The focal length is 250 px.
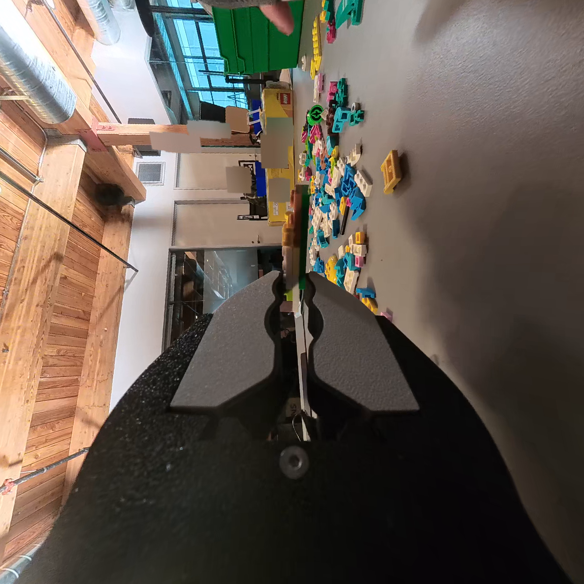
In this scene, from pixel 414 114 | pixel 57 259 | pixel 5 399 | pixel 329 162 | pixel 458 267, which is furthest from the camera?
pixel 57 259

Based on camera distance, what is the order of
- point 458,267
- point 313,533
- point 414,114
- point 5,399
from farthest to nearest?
point 5,399, point 414,114, point 458,267, point 313,533

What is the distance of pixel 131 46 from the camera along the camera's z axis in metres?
3.65

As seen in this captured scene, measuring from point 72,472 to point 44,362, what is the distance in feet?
4.83

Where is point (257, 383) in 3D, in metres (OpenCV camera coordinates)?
(-0.010, 0.026, 0.069)

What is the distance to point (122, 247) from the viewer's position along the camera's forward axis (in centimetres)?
403.5

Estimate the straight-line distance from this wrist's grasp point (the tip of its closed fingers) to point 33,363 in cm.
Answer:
342.2

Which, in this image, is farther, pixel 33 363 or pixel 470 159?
pixel 33 363

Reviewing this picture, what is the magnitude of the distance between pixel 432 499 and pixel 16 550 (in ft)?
14.85

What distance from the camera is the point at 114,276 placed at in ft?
12.77

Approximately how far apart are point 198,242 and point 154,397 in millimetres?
4653

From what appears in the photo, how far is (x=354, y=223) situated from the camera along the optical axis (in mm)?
193

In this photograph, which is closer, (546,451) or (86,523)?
(86,523)

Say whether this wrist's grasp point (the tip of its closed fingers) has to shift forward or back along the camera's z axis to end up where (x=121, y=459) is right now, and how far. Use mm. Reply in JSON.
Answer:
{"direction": "back", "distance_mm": 91}

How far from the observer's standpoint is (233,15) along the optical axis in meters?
0.35

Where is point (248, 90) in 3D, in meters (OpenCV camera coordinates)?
(-0.666, -3.096, 3.764)

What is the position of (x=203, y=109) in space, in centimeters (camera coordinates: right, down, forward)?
(-87.7, -180.3, 242.3)

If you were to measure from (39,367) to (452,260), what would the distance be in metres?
3.53

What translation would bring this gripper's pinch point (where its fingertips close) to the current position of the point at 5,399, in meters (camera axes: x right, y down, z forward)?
(-2.627, 0.993, 2.103)

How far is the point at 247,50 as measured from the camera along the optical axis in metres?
0.39

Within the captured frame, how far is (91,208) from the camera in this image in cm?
381.0

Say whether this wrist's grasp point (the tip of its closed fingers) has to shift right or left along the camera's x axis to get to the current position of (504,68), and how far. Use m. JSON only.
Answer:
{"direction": "right", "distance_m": 0.061}

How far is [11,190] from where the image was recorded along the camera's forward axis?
2611 mm

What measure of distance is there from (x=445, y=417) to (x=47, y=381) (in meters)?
4.23

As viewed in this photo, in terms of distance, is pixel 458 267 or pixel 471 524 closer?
pixel 471 524

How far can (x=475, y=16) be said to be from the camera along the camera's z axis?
0.08 m

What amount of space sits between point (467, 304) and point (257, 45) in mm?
510
